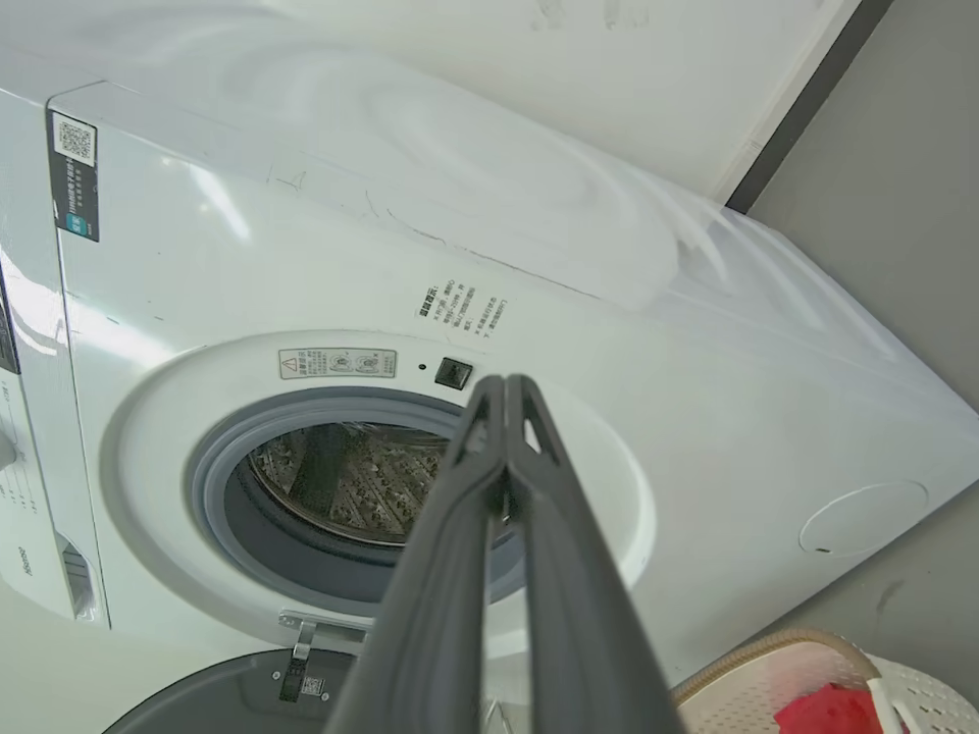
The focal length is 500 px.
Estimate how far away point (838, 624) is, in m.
0.513
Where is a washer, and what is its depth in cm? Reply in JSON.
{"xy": [242, 236], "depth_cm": 27.4}
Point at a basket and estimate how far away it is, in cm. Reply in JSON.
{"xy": [731, 699], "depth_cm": 49.0}
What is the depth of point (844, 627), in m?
0.506
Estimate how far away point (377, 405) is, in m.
0.373
